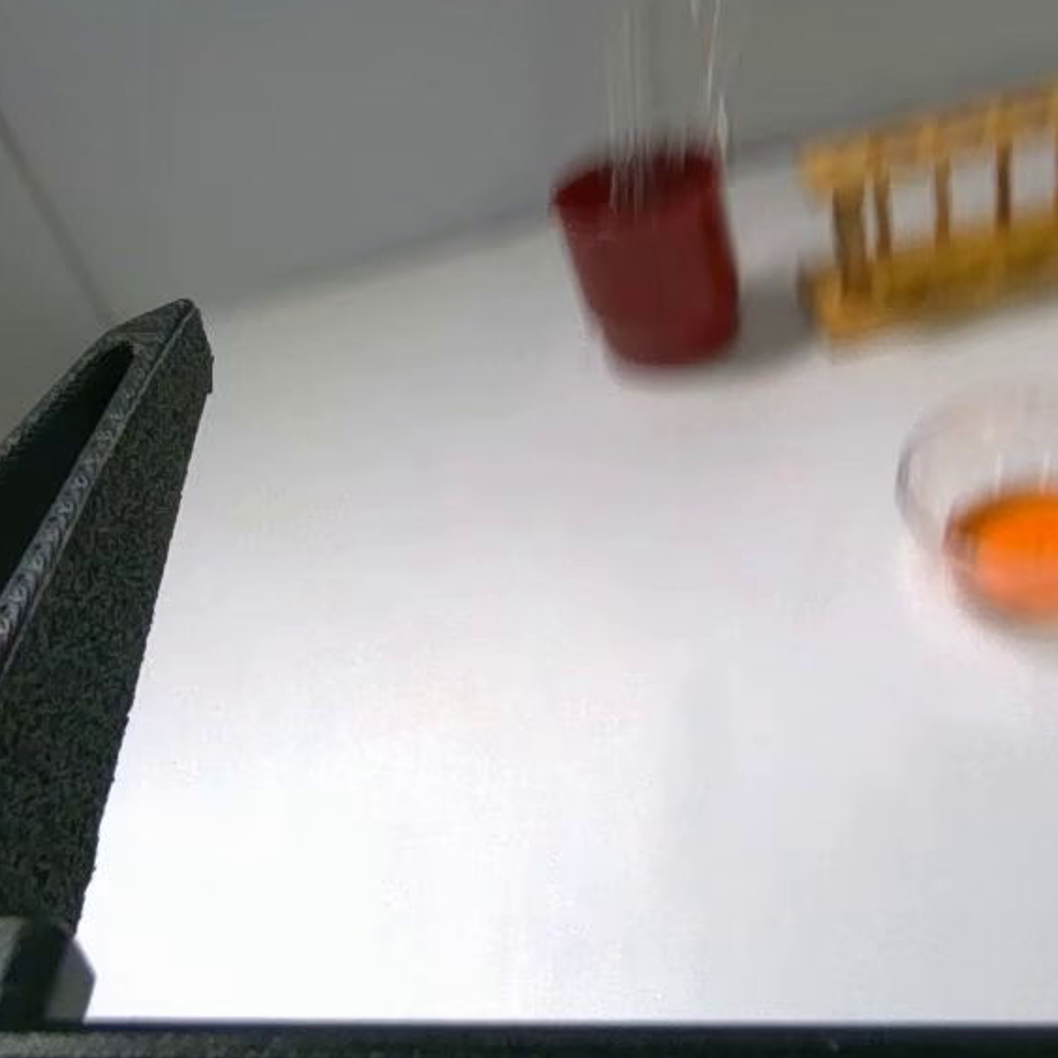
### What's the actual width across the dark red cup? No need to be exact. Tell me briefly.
Maybe 7 cm.

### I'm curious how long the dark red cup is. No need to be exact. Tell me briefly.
Best guess, 10 cm.

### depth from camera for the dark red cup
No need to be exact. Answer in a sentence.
The depth is 58 cm.

